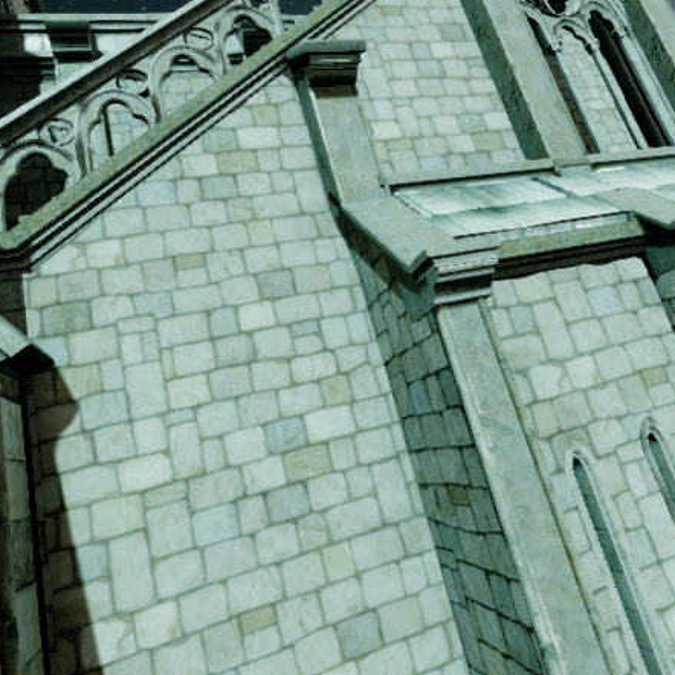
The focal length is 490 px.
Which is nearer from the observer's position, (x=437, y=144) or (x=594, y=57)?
(x=437, y=144)

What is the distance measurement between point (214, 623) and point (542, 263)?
15.8 ft

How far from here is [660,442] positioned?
5.13 metres

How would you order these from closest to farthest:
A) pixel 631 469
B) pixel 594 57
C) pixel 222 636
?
pixel 222 636
pixel 631 469
pixel 594 57

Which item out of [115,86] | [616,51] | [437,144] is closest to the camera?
[115,86]

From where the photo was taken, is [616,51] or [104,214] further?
[616,51]

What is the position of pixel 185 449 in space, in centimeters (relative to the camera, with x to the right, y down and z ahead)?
(-152, 110, 492)

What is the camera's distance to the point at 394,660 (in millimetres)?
4903

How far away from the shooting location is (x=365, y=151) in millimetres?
5868

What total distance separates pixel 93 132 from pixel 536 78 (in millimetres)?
7070

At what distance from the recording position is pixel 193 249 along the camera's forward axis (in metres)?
5.46

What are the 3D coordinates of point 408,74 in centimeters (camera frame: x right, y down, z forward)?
(103, -387, 693)

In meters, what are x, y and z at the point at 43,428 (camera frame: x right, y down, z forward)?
(-2.79, 0.85, 4.66)

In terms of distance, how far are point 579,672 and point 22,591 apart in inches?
168

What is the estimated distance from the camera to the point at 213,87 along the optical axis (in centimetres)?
584

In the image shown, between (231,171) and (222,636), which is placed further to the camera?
(231,171)

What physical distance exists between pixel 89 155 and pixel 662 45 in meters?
9.07

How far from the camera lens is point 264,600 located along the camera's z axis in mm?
4756

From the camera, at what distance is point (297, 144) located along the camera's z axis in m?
6.15

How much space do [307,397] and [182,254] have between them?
2127 millimetres

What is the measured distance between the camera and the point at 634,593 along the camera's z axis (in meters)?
4.62

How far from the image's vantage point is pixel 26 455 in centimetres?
451

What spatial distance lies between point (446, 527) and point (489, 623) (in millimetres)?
814
